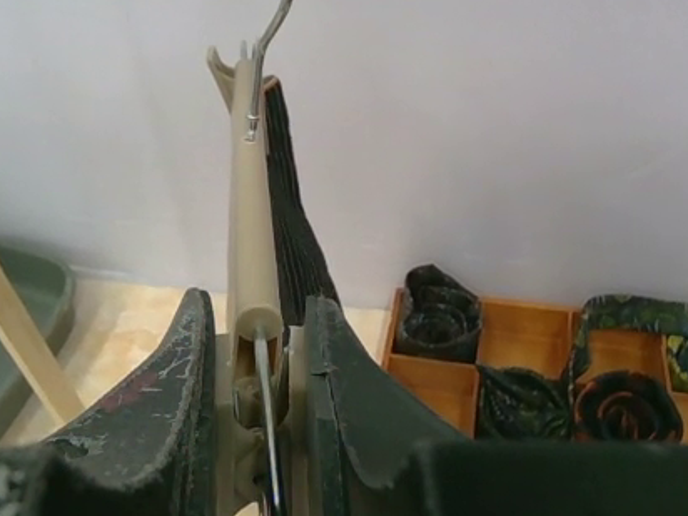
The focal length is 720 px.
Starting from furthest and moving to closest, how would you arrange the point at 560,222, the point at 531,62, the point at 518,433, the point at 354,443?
the point at 560,222, the point at 518,433, the point at 531,62, the point at 354,443

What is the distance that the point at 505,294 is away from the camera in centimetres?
76.8

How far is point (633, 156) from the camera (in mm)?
625

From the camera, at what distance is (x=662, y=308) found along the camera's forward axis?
0.713 metres

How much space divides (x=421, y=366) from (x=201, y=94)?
33.1 centimetres

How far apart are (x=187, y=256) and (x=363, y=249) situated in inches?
8.12

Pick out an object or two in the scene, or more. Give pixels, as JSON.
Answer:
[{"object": "hanger clip", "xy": [256, 416]}, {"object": "cloth", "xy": [299, 229]}, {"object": "beige hanger", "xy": [249, 206]}]

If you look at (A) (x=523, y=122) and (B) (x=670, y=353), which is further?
(B) (x=670, y=353)

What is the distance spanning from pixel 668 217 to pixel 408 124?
0.249 m

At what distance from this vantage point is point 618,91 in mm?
585

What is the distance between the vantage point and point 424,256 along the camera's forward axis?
2.458 feet

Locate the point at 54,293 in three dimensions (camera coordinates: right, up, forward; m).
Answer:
(-0.334, -0.040, 0.813)

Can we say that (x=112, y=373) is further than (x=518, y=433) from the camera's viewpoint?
Yes

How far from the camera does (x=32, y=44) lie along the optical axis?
0.645 metres

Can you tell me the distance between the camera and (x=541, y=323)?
2.452 ft

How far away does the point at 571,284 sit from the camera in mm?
742

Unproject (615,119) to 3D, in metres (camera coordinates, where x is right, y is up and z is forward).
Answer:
(0.223, 0.115, 0.603)
